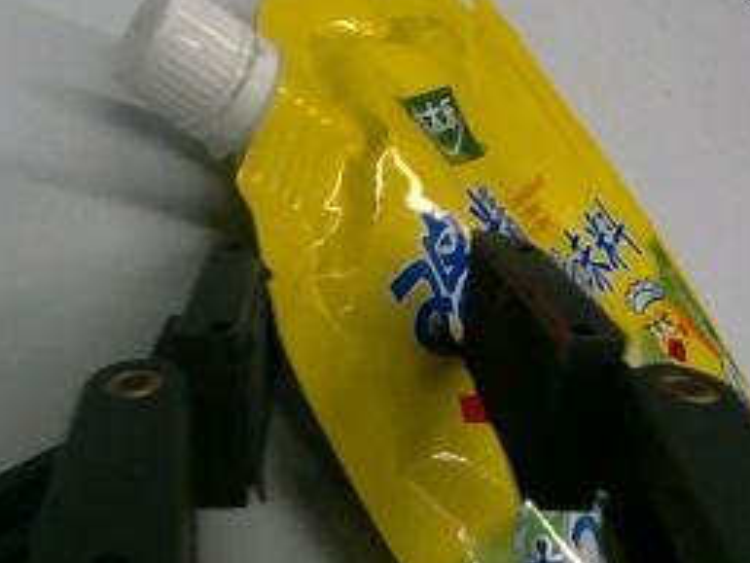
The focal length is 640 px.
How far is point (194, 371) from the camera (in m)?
0.070
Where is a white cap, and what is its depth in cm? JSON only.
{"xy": [194, 62], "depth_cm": 8.9}
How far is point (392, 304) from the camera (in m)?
0.097
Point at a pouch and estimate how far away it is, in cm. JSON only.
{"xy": [392, 191], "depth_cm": 10.1}
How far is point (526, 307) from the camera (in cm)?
7.9
